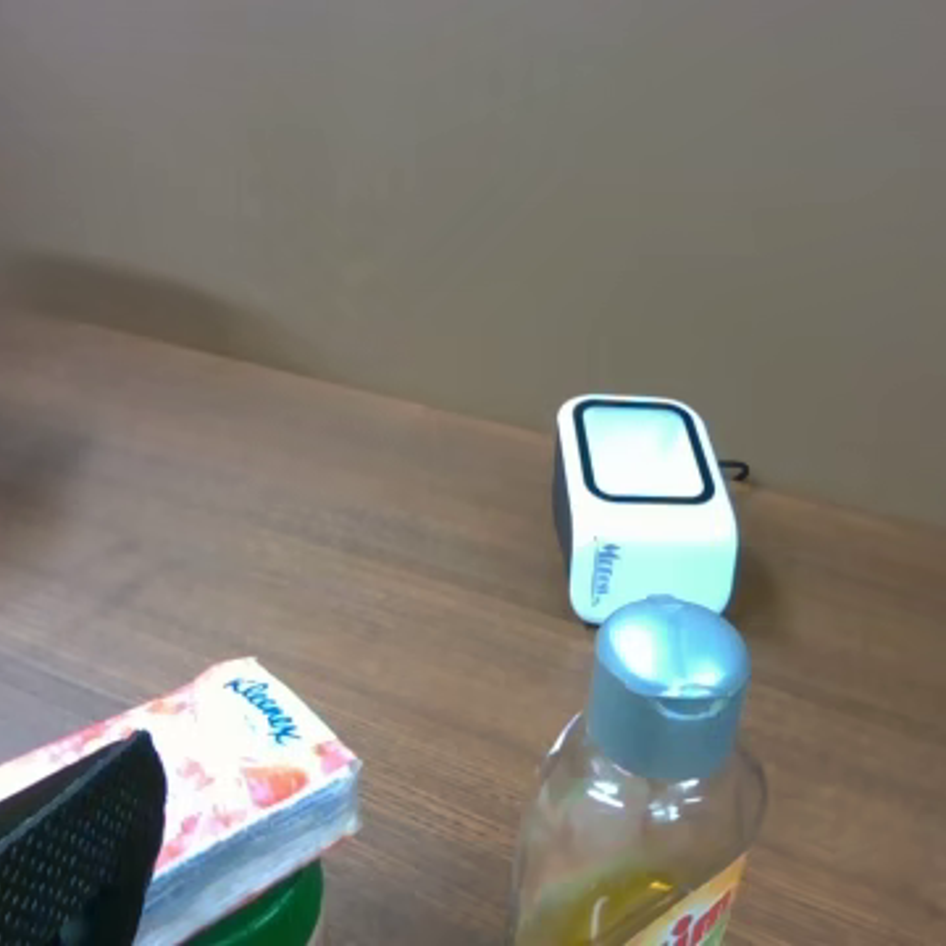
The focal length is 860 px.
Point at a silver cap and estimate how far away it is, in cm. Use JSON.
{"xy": [674, 668], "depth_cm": 16.6}
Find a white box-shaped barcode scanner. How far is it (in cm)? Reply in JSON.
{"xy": [645, 516], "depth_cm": 44.5}
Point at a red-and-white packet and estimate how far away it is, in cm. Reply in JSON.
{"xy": [258, 765], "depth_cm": 19.8}
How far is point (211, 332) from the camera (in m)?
0.781
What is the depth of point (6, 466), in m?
0.547
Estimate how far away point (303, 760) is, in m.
0.202
